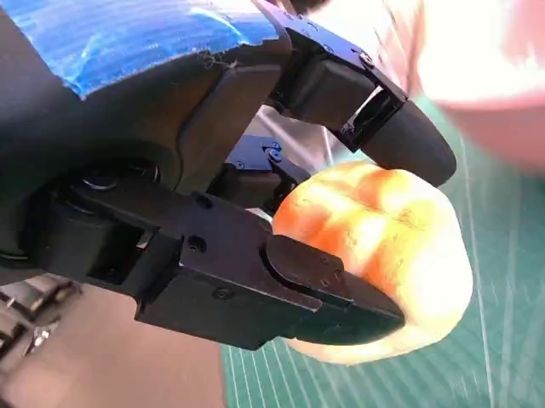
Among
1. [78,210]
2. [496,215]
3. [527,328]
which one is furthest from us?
[496,215]

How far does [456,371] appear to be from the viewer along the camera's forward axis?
169 mm

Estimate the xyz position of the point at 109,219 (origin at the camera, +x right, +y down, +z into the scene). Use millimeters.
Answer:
(-29, 2, 59)

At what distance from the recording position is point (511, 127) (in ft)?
0.56

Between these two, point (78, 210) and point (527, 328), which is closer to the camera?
point (78, 210)

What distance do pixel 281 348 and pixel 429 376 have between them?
0.355 feet

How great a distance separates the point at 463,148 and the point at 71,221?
1.074 feet

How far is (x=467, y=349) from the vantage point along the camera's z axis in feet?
0.57

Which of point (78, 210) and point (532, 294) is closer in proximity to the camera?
point (78, 210)

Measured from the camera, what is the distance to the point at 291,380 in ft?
0.74

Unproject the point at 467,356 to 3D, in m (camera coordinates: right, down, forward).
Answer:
(0.102, 0.078, 0.171)

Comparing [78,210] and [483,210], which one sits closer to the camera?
[78,210]

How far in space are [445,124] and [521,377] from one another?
10.47 inches

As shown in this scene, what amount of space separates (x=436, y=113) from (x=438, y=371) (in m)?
0.30

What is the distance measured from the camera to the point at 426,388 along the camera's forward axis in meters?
0.17

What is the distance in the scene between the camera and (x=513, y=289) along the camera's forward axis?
7.18 inches

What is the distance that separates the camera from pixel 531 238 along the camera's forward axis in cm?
19.8

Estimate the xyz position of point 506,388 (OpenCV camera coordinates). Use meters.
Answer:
(0.108, 0.084, 0.152)

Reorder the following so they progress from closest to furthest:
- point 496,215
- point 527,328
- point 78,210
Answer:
point 78,210, point 527,328, point 496,215

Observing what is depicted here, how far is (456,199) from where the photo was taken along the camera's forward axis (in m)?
0.26

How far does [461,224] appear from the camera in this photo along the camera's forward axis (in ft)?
0.78
